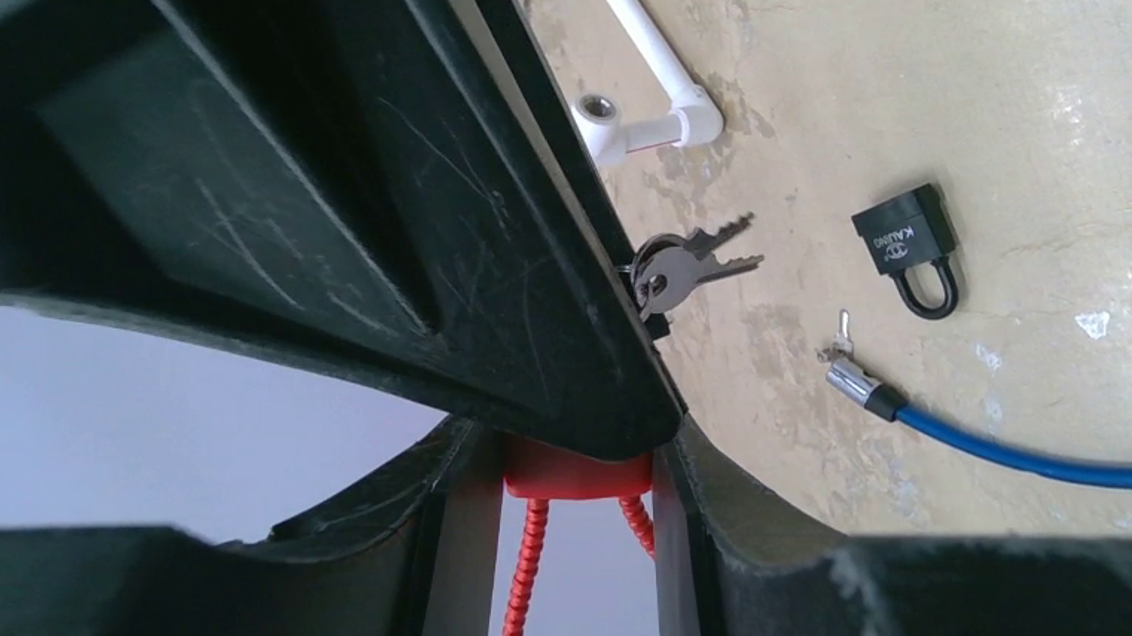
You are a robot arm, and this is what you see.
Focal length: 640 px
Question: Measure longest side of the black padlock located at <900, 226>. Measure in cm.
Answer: 8.7 centimeters

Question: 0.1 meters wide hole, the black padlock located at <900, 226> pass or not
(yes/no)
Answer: yes

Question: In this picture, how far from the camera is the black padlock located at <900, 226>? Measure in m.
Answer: 0.422 meters

